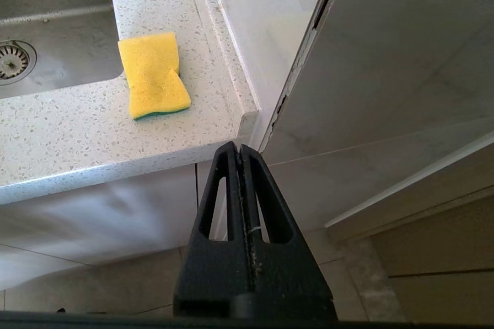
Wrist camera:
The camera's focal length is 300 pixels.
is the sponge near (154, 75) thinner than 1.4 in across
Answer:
No.
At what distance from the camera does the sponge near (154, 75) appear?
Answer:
Around 30.5 cm.
